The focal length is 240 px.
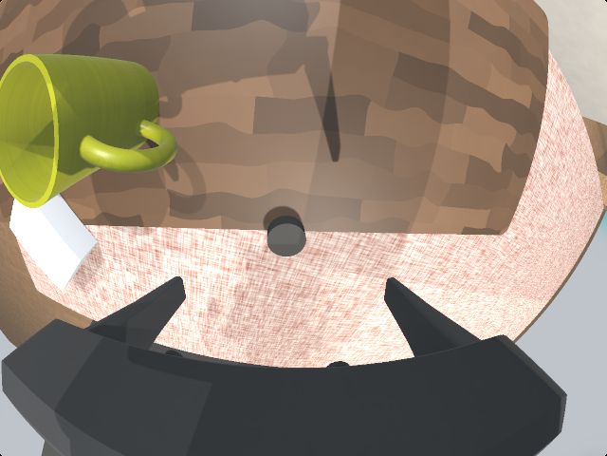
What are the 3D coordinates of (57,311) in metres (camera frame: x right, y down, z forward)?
(-1.934, 0.652, 1.029)

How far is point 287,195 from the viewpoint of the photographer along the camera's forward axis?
0.17 metres

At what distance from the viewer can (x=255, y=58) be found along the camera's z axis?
11.7cm

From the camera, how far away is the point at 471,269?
0.24m

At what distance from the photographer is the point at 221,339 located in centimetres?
25.0

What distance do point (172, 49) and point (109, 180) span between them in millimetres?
110

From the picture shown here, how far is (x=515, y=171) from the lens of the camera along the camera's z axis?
0.17 m

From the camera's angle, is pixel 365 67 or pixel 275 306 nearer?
pixel 365 67

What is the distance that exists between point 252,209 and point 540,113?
0.32m

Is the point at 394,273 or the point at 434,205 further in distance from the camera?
the point at 394,273

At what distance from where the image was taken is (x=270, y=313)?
23.1cm

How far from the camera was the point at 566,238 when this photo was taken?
26.4cm

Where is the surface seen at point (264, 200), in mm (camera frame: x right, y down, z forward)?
(-28, -20, 168)

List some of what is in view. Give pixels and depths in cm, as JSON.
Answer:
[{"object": "mug", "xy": [87, 113], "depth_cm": 5.9}, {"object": "cap", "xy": [285, 236], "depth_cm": 17.0}, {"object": "box", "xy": [53, 237], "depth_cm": 12.3}]

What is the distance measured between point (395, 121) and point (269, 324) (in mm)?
228

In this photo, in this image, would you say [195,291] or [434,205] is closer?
[434,205]

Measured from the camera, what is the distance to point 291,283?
0.696 feet

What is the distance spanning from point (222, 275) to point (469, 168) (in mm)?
243
